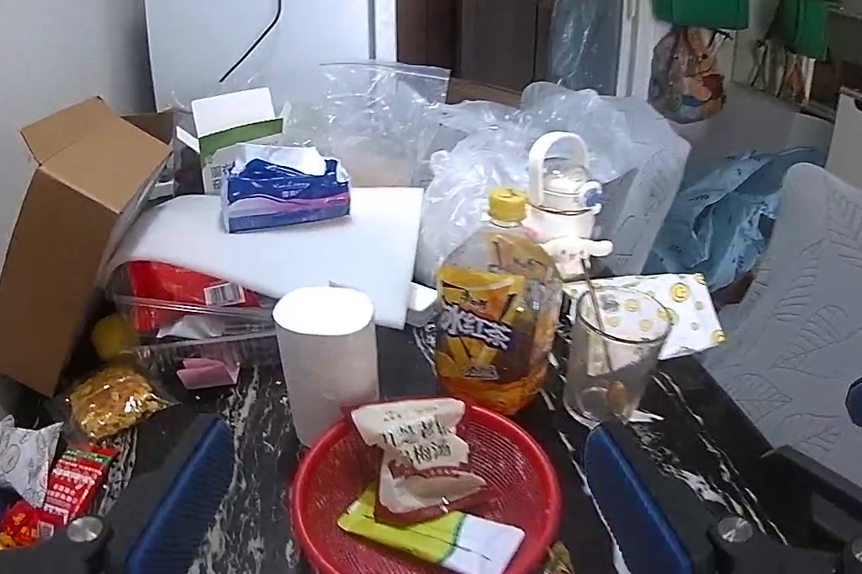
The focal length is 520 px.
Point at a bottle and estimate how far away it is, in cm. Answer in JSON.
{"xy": [498, 286], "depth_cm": 39.1}
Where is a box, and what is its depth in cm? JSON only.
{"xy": [95, 171], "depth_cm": 40.3}
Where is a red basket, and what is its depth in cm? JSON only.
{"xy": [508, 457], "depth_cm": 37.2}
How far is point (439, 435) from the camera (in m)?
0.36
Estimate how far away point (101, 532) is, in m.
0.07
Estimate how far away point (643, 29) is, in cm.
168.2
